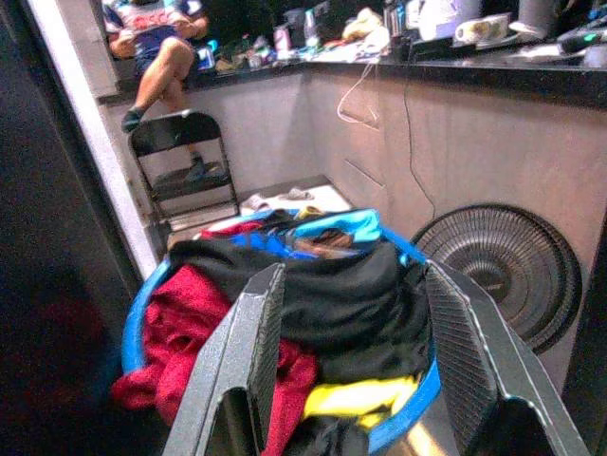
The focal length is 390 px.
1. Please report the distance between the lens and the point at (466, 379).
7.9 centimeters
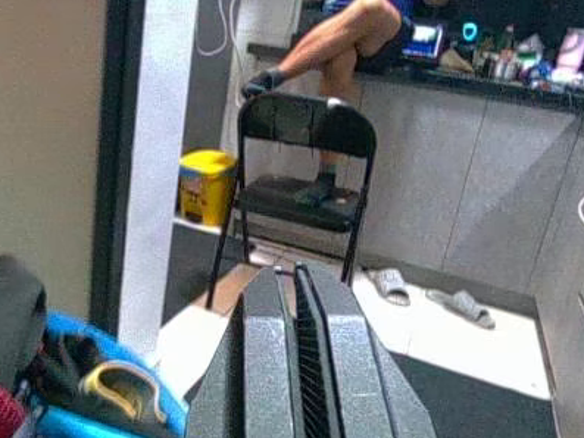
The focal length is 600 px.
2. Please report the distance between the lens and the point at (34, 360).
27.3 centimeters
